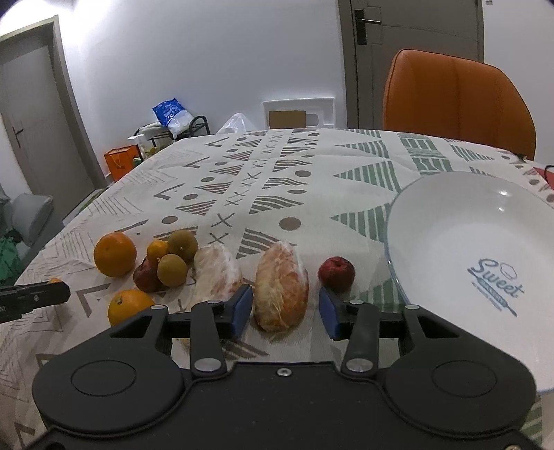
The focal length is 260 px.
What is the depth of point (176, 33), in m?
1.326
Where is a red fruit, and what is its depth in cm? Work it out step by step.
Location: (337, 272)
Endpoints: (322, 264), (352, 283)
Size in pixels = sqrt((352 - 322)^2 + (283 - 264)^2) = 36 px
True size ≈ 2.4 cm
Depth = focal length * true size / size in pixels = 260 * 2.4 / 36 = 17.3 cm
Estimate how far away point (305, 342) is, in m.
0.146
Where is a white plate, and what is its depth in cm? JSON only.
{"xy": [470, 241], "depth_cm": 17.9}
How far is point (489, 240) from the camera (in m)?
0.175
